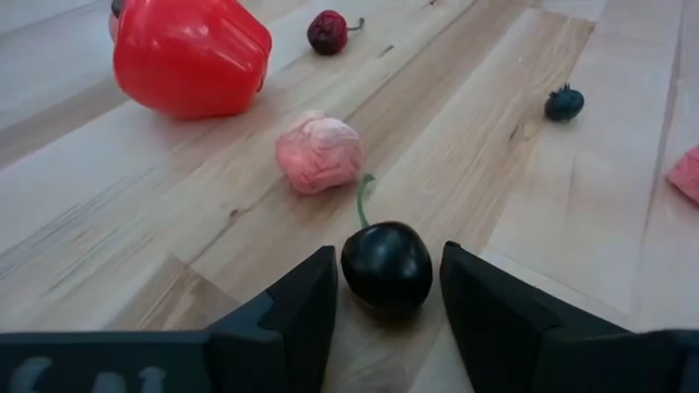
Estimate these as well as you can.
**Question:** Tell me how far into the scene the surface at <296, 374> sits, measured from the camera. I need it in centimeters.
**Answer:** 6.4 cm.

**Question:** is the surface at <305, 44> behind the surface at <54, 248> depth-wise
**Answer:** Yes.

**Question:** depth from camera for the surface at <438, 100>
I need it in centimeters.
**Answer:** 17.1 cm.

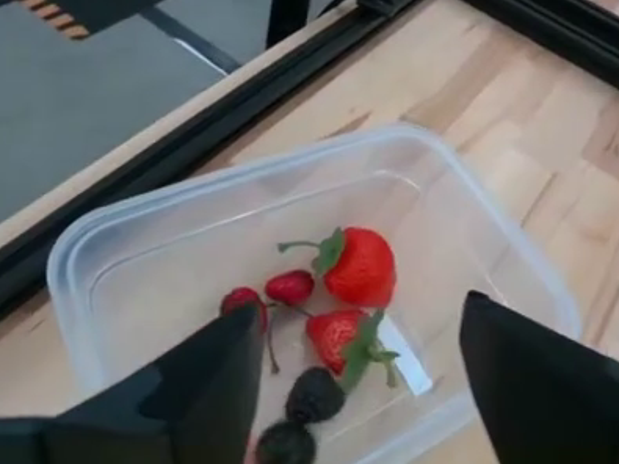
**Question:** Tell me how far into the scene the surface at <519, 182> sits, measured from the camera. I need it in centimeters.
**Answer:** 35.1 cm.

**Question:** is the surface at <557, 217> behind the surface at <8, 270> depth-wise
**Answer:** Yes.

**Question:** depth from camera for the surface at <290, 411>
I need it in centimeters.
**Answer:** 23.6 cm.

